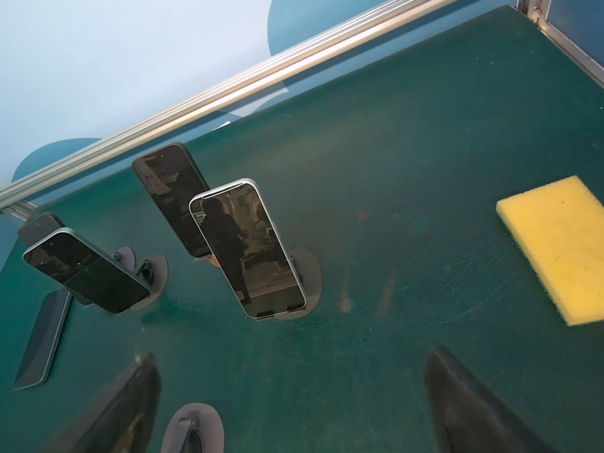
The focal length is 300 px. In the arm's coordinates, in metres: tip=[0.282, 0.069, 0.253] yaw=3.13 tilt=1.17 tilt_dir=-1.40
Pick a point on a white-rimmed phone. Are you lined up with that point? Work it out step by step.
White-rimmed phone: pixel (228, 211)
Spot straight below the gripper: (394, 415)
Gap right in the picture ≈ -0.097 m
Gap up in the picture ≈ 0.142 m
Picture right, in the arm's axes = (cos(yaw), sin(yaw)) = (cos(3.13), sin(3.13)) = (-1.000, 0.012)
Picture up, in the arm's axes = (-sin(yaw), cos(yaw)) = (-0.012, -1.000)
Move = gap right · picture right + gap up · picture up = -0.097 · (-1.000, 0.012) + 0.142 · (-0.012, -1.000) = (0.095, -0.143) m
New position = tip + move = (0.282, 0.069) + (0.095, -0.143) = (0.377, -0.074) m
Length of the move = √(0.095² + (-0.143)²) = 0.172 m
Lined up (within 0.02 m)? 0.172 ≥ 0.02, so no
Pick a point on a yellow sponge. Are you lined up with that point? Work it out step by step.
Yellow sponge: pixel (601, 278)
Spot straight below the gripper: (394, 415)
Gap right in the picture ≈ 0.185 m
Gap up in the picture ≈ 0.077 m
Picture right, in the arm's axes = (cos(yaw), sin(yaw)) = (cos(3.13), sin(3.13)) = (-1.000, 0.012)
Picture up, in the arm's axes = (-sin(yaw), cos(yaw)) = (-0.012, -1.000)
Move = gap right · picture right + gap up · picture up = 0.185 · (-1.000, 0.012) + 0.077 · (-0.012, -1.000) = (-0.186, -0.075) m
New position = tip + move = (0.282, 0.069) + (-0.186, -0.075) = (0.096, -0.006) m
Length of the move = √((-0.186)² + (-0.075)²) = 0.201 m
Lined up (within 0.02 m)? 0.201 ≥ 0.02, so no
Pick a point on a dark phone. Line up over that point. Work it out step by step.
Dark phone: pixel (165, 170)
Spot straight below the gripper: (394, 415)
Gap right in the picture ≈ -0.184 m
Gap up in the picture ≈ 0.215 m
Picture right, in the arm's axes = (cos(yaw), sin(yaw)) = (cos(3.13), sin(3.13)) = (-1.000, 0.012)
Picture up, in the arm's axes = (-sin(yaw), cos(yaw)) = (-0.012, -1.000)
Move = gap right · picture right + gap up · picture up = -0.184 · (-1.000, 0.012) + 0.215 · (-0.012, -1.000) = (0.181, -0.217) m
New position = tip + move = (0.282, 0.069) + (0.181, -0.217) = (0.463, -0.148) m
Length of the move = √(0.181² + (-0.217)²) = 0.283 m
Lined up before the move (within 0.02 m)? 0.283 ≥ 0.02, so no
